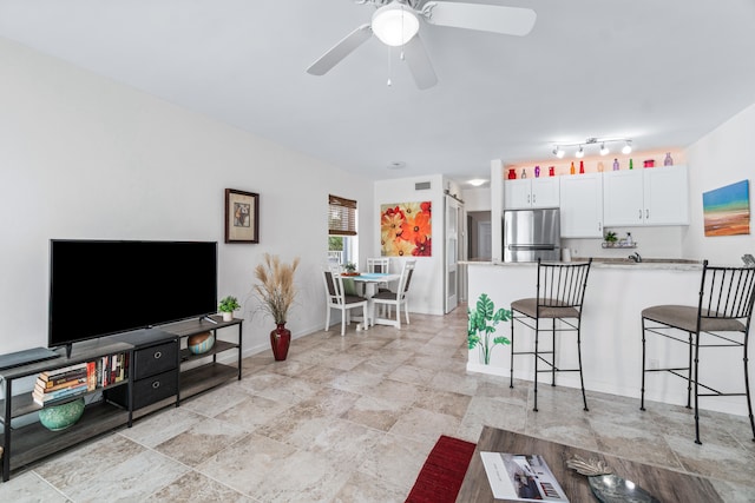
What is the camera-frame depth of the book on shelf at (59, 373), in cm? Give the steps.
Edge pixels: (37, 378), (86, 366)
Physical span across the view ≈ 30.6 cm
Span in the image = √((86 - 37)² + (378 - 366)²) = 50 px
Focal length ≈ 330 px
Depth = focal length × physical span / span in the image = 330 × 30.6 / 50 = 202.0 cm
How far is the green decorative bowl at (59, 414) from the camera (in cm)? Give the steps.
Edge pixels: (38, 418), (85, 405)
Physical span across the view ≈ 30.1 cm
Span in the image = √((85 - 38)² + (418 - 405)²) = 49 px
Depth = focal length × physical span / span in the image = 330 × 30.1 / 49 = 202.7 cm
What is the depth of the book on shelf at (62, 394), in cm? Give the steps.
Edge pixels: (31, 394), (86, 391)
Physical span across the view ≈ 33.0 cm
Span in the image = √((86 - 31)² + (394 - 391)²) = 55 px
Depth = focal length × physical span / span in the image = 330 × 33.0 / 55 = 198.0 cm
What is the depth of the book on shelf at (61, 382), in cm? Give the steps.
Edge pixels: (35, 385), (87, 382)
Physical span across the view ≈ 31.3 cm
Span in the image = √((87 - 35)² + (385 - 382)²) = 52 px
Depth = focal length × physical span / span in the image = 330 × 31.3 / 52 = 198.6 cm
